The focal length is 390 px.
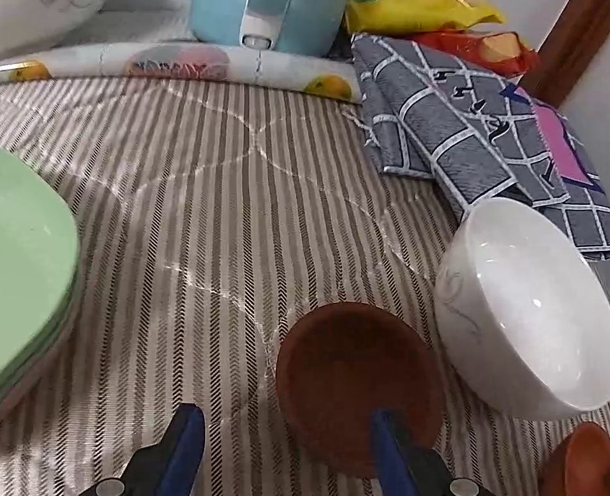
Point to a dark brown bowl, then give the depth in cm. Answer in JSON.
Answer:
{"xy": [357, 381], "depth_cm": 14.9}

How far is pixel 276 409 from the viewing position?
0.497 feet

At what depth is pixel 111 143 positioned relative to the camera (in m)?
0.219

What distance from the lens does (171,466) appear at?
76mm

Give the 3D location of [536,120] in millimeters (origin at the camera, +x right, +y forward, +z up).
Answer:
(212, 306, 126)

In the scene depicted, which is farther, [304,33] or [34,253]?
[304,33]

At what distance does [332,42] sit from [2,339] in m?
0.360

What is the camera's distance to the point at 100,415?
0.419 feet

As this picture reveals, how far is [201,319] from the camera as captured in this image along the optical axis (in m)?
0.167

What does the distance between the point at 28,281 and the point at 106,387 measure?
0.192 feet

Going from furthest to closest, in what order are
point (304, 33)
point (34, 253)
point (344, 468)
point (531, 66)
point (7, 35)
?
point (531, 66) > point (304, 33) > point (7, 35) > point (34, 253) > point (344, 468)

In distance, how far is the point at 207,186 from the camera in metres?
0.217

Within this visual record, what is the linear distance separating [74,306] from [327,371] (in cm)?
9.9

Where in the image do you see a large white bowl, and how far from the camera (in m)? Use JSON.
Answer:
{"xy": [529, 317], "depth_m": 0.203}

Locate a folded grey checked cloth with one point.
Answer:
(478, 126)

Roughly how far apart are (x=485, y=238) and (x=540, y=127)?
0.196 m

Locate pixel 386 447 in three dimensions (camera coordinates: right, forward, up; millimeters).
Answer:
(22, 91, -51)

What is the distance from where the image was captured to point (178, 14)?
1.253ft

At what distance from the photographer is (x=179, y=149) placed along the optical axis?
0.758 feet

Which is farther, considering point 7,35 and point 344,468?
point 7,35
